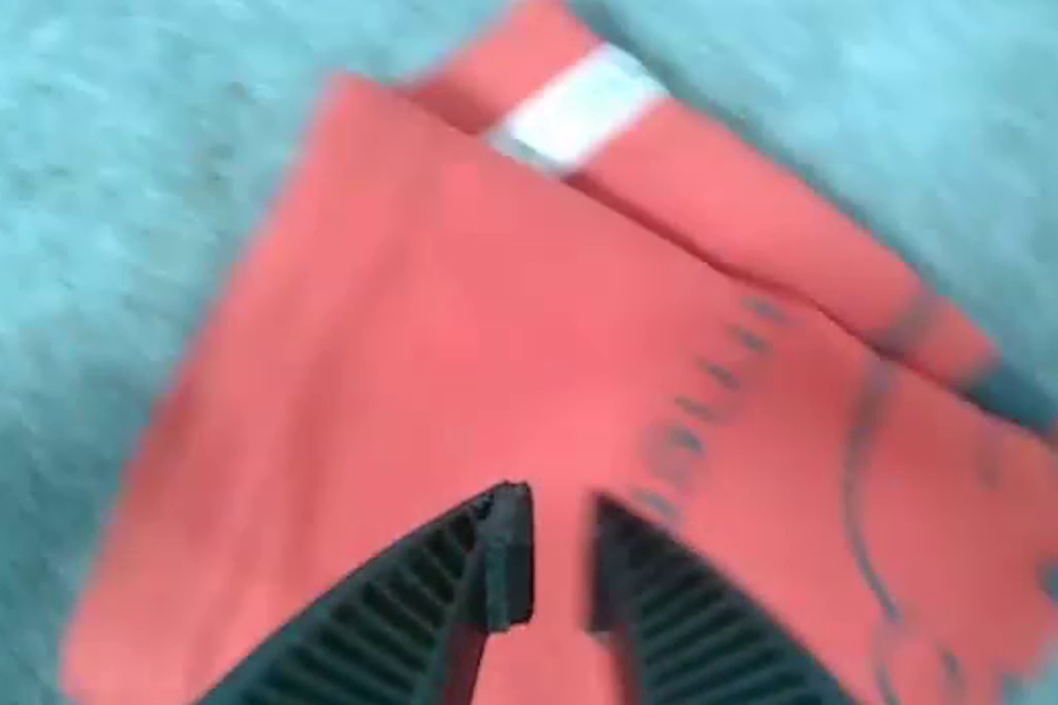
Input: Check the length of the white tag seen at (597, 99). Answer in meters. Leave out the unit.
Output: 0.030
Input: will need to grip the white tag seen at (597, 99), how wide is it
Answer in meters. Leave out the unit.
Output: 0.016
